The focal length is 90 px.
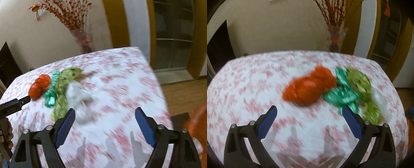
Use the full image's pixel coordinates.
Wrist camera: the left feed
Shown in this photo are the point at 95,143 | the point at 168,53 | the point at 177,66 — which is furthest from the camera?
the point at 177,66

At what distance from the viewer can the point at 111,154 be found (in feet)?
0.393

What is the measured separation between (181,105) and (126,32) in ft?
3.367

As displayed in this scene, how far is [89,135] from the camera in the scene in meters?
0.154

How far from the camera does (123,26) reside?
63.3 centimetres

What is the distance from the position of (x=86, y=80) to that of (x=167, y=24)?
1215mm

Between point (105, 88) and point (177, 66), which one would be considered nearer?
point (105, 88)

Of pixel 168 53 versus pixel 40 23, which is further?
pixel 168 53

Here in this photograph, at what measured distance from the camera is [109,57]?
14.06 inches

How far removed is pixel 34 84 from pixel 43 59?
86.2cm

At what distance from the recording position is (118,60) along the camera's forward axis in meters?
0.325

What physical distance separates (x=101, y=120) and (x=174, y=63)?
1.541 meters

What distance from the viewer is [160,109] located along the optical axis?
0.513ft

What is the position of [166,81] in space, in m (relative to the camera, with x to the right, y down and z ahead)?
(0.918, -0.040, 1.086)

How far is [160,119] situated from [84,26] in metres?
0.529

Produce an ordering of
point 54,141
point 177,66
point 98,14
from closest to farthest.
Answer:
1. point 54,141
2. point 98,14
3. point 177,66

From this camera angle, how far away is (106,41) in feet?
2.469

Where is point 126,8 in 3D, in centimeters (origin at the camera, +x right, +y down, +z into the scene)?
(17.4, -60.8, 52.2)

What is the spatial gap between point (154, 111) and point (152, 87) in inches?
2.76

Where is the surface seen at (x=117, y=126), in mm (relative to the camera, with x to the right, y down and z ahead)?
(25, 80, 158)

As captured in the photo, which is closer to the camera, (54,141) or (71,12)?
(54,141)

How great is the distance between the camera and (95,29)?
681mm

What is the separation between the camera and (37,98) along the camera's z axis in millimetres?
277
